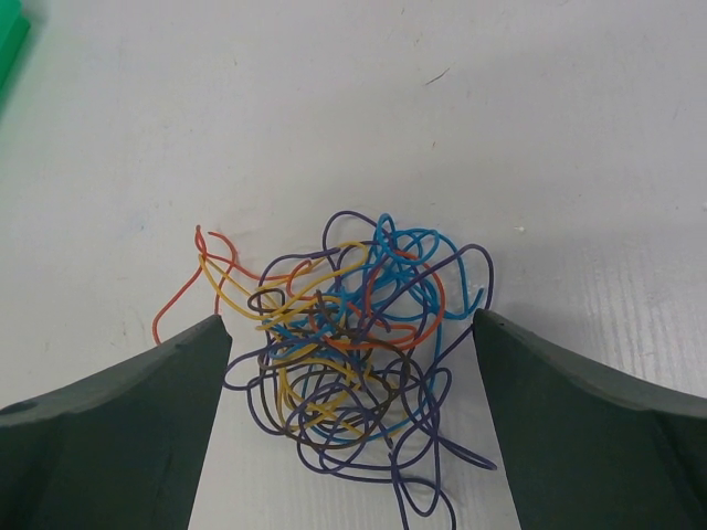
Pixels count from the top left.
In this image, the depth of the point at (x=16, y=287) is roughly 32.9 centimetres.
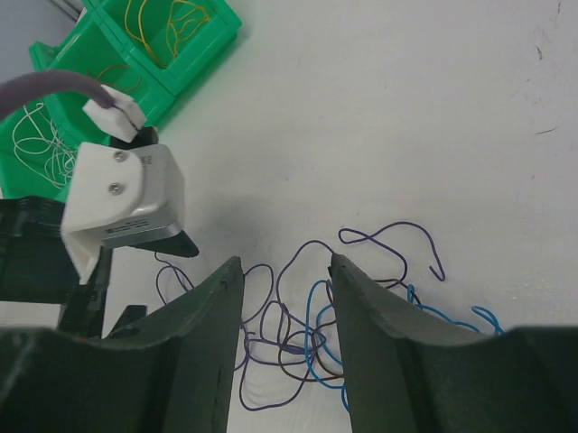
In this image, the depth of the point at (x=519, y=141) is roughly 25.1 centimetres.
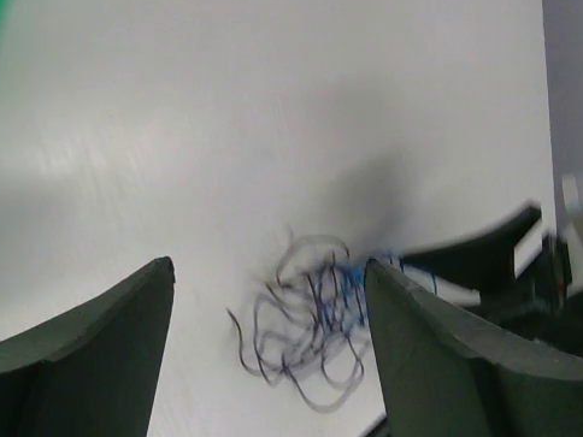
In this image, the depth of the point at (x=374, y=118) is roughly 42.8 centimetres.
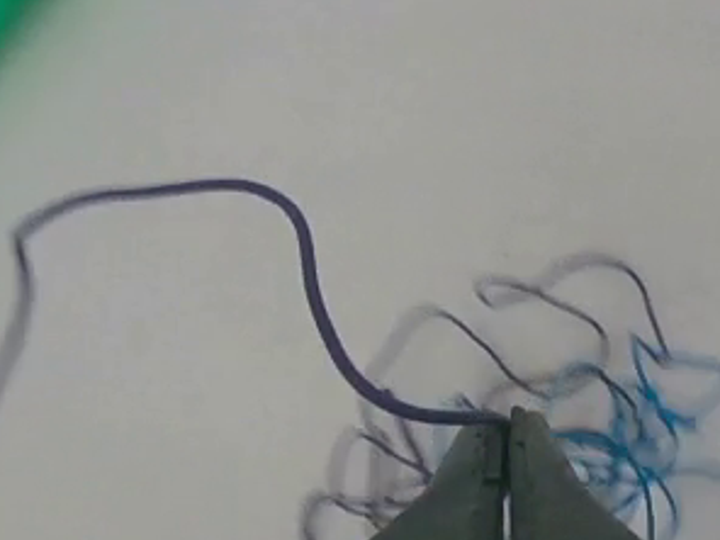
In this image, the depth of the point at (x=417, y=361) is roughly 40.1 centimetres.
